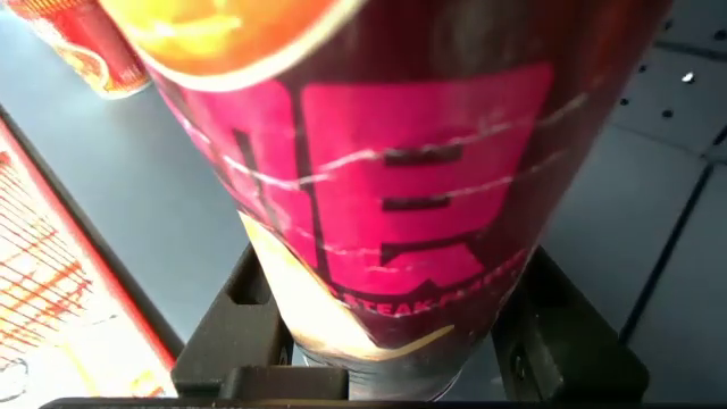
(1) What's the distance to the spot at pixel (240, 368) from the camera position?
Solution: About 69mm
(2) how far apart the spot at pixel (211, 392) and the spot at pixel (194, 208)
Solution: About 237mm
(3) How much distance separates the camera from the spot at pixel (701, 75)?
Solution: About 209mm
(4) Please compare the spot at pixel (108, 268) and the spot at pixel (211, 392) and say which is nearer to the camera.
Solution: The spot at pixel (211, 392)
(5) The spot at pixel (693, 96) nearer to the lens than the spot at pixel (70, 215)?
Solution: Yes
(6) What's the range from the camera to the spot at pixel (194, 208)?
Solution: About 285mm
